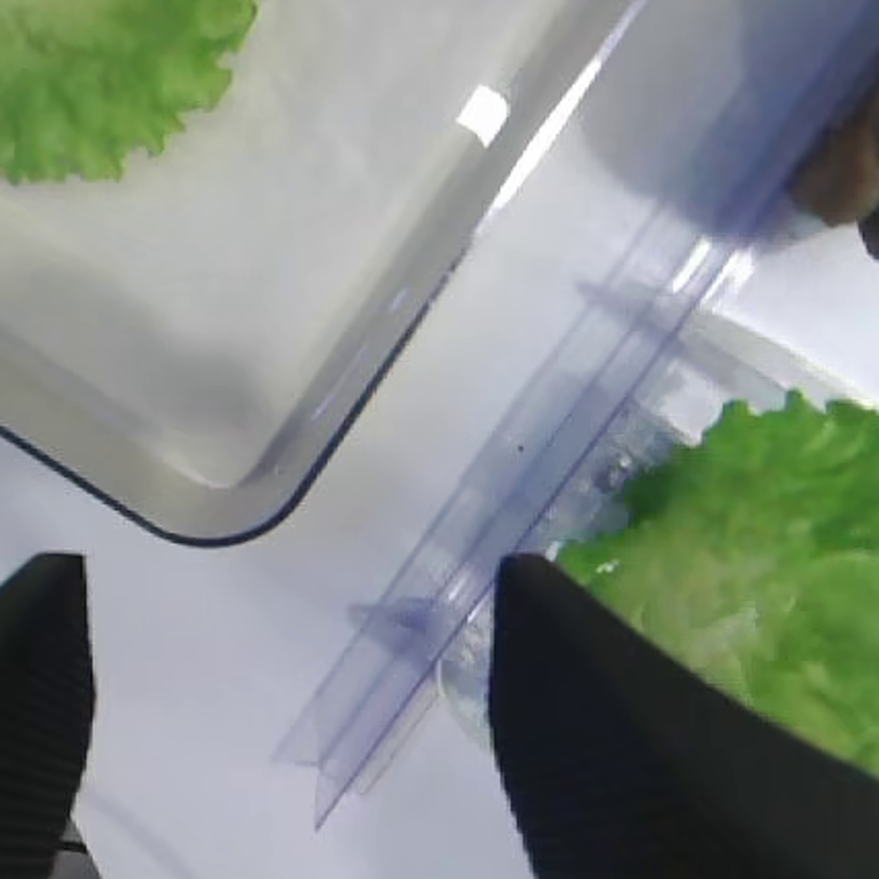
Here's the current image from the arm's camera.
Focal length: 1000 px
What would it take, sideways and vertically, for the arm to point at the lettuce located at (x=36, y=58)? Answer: Left: 6.4 cm, then up: 5.5 cm.
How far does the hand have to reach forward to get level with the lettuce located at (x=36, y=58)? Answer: 15.8 cm.
